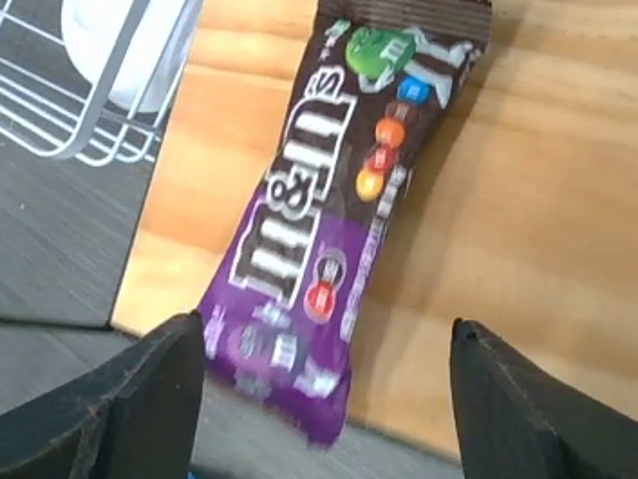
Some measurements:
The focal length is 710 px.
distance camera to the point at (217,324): 22.2cm.
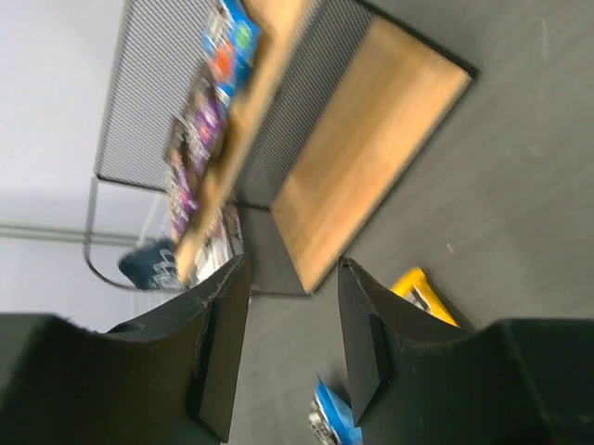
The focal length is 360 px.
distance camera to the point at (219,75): 26.7cm.
